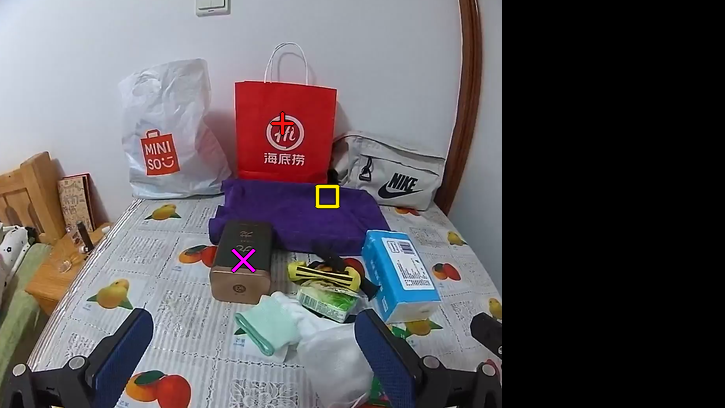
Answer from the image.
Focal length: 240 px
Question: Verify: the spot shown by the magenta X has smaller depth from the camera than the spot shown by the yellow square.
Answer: yes

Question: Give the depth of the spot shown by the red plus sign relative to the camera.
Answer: The spot shown by the red plus sign sits about 525 millimeters away.

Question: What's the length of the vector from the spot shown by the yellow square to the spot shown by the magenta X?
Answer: About 339 millimeters, straight-line.

